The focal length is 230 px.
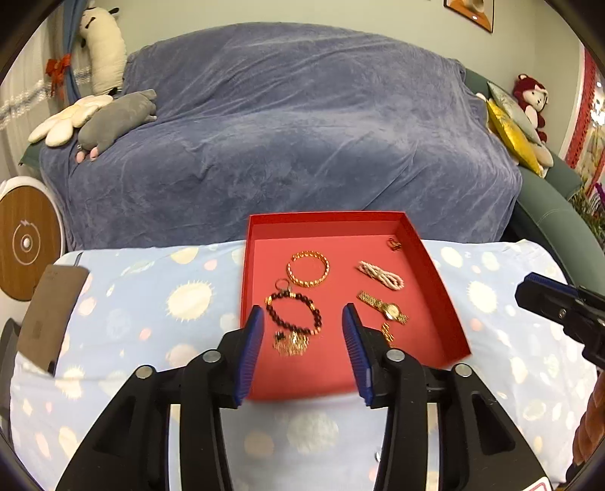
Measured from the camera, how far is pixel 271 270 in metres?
0.321

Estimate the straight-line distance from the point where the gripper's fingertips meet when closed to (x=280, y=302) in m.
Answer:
0.162

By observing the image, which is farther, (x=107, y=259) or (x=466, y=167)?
(x=466, y=167)

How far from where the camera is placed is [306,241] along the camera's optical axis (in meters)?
0.358

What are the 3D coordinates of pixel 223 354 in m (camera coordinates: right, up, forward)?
(-0.029, -0.037, 0.076)

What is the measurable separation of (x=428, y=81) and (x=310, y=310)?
137.1 cm

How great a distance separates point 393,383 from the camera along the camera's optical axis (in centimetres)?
6.7

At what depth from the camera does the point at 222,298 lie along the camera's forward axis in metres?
0.286

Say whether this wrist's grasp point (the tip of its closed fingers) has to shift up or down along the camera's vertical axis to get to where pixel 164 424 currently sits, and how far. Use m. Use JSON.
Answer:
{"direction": "down", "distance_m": 0.022}

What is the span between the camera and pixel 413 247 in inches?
12.63

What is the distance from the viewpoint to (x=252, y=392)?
212mm

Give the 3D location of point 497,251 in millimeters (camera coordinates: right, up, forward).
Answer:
(414, 5, 376)

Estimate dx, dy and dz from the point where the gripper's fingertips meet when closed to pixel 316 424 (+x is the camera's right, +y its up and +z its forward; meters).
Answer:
(0.013, -0.137, 0.061)

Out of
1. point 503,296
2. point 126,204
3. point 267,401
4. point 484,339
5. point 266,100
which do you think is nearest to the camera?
point 267,401

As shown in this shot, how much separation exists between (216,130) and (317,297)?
716 mm

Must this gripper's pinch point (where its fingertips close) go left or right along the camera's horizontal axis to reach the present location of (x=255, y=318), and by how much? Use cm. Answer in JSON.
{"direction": "left", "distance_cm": 2.3}

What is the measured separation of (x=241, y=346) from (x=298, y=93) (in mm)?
1047

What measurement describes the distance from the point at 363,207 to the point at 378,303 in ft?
1.751

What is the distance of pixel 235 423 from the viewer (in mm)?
185

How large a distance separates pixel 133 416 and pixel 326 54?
125.0cm

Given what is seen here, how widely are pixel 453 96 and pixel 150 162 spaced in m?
1.512

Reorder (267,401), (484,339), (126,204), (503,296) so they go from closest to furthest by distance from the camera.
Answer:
(267,401) < (484,339) < (503,296) < (126,204)

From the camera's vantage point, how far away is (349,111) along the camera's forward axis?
84.5 centimetres

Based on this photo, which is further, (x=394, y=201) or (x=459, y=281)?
(x=394, y=201)

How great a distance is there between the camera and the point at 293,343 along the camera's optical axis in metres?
0.252

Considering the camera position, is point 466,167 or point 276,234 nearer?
point 276,234

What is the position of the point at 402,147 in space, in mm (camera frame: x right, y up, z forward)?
(342, 372, 705)
